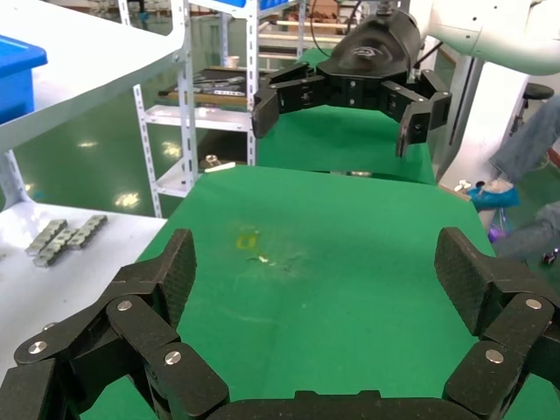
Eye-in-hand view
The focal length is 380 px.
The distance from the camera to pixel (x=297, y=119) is 106.5 centimeters.
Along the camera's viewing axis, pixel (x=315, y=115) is 104.9 centimeters out.
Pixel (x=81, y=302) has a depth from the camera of 54.7 centimeters.
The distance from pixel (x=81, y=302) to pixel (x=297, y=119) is 72.6 centimeters.
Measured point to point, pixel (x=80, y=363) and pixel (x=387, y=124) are 102.1 centimeters apart.
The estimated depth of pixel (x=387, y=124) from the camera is 102.1 centimeters.
